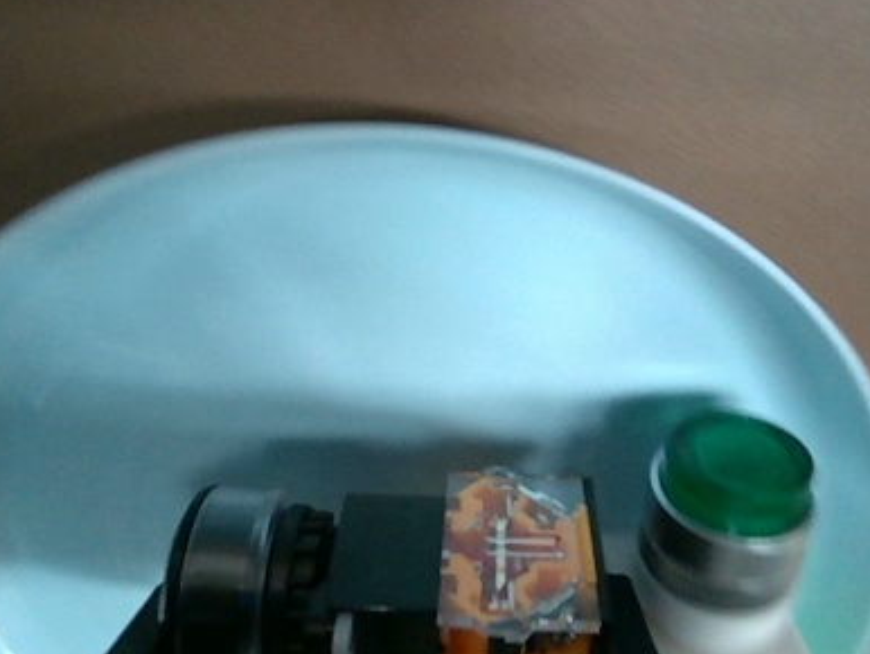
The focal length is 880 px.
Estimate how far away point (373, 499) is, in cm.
14.5
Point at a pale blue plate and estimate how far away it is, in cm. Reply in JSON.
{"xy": [287, 296], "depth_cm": 14.6}
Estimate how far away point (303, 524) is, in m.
0.142
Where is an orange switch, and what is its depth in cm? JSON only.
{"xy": [490, 603], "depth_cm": 12.7}
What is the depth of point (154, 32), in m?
0.128
